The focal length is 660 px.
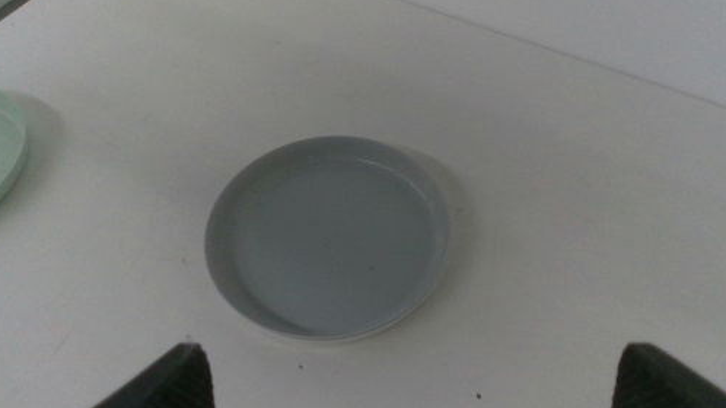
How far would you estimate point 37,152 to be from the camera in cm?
59.6

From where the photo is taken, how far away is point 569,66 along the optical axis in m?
0.60

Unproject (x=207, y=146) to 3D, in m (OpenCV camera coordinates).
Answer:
(-0.136, -0.050, 0.585)

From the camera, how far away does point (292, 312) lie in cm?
47.3

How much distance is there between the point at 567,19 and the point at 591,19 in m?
0.02

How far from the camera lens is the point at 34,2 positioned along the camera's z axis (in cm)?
72.9

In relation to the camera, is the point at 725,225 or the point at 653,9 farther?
the point at 653,9

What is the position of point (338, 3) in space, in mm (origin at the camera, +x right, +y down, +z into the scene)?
(-25, -206, 686)

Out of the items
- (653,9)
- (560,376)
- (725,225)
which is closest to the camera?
(560,376)

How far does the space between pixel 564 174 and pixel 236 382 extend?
30.2 centimetres

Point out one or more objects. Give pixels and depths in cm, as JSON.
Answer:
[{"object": "grey bowl", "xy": [330, 233], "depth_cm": 51.1}]

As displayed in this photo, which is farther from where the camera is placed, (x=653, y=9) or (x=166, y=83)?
(x=166, y=83)

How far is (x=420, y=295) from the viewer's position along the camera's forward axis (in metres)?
0.46

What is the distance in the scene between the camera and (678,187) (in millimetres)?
517

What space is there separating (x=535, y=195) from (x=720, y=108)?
0.611ft

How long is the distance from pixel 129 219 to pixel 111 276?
53mm

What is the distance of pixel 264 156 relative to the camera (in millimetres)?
543

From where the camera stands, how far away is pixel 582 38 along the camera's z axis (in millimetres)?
591
